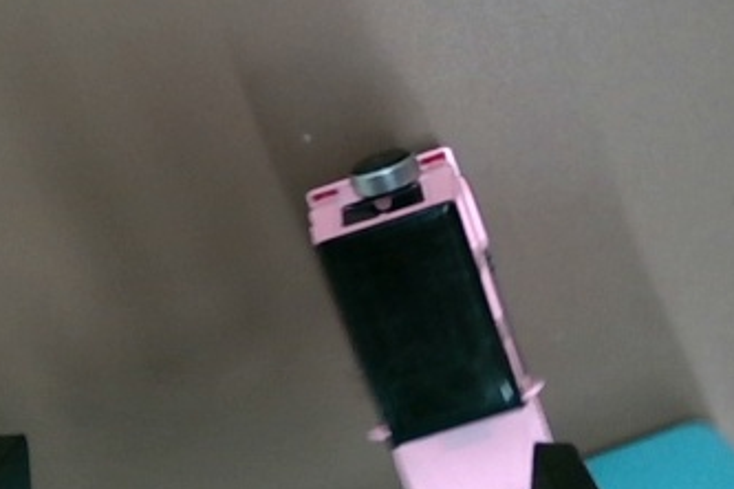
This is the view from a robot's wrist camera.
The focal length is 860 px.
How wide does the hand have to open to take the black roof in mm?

42

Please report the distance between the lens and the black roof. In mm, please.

246

